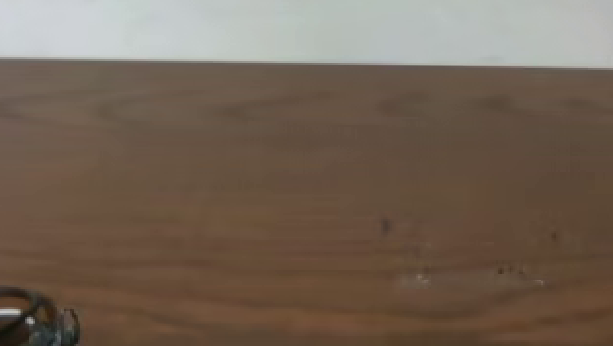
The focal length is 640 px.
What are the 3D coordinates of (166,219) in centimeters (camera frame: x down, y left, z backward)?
(2.9, 8.5, -41.1)

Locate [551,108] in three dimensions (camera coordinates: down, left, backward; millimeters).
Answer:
(-53, -201, -497)

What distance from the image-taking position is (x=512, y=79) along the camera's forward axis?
1.803 feet

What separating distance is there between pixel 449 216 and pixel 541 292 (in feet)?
0.27

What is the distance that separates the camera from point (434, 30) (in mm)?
564

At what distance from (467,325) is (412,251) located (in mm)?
64

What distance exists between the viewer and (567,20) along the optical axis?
541 mm

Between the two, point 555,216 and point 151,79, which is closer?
point 555,216

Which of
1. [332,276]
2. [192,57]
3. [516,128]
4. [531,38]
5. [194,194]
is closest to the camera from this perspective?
[332,276]

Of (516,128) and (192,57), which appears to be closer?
(516,128)

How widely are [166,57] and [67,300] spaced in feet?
1.03

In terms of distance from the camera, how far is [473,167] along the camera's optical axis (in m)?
0.43

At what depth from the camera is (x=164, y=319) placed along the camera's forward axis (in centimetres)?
33.8

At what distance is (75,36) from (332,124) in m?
0.28

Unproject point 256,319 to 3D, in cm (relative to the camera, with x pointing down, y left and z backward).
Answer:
(7.4, 2.4, -33.1)

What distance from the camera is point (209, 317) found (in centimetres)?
33.6

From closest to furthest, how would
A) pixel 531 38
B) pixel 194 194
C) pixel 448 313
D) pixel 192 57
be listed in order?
1. pixel 448 313
2. pixel 194 194
3. pixel 531 38
4. pixel 192 57

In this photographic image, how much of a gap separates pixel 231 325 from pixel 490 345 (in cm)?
13.0

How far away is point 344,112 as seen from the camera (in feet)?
1.70

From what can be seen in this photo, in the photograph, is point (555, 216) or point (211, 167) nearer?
point (555, 216)

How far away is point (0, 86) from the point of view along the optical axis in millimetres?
598

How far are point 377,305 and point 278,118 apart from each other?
22.4cm

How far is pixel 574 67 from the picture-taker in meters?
0.56
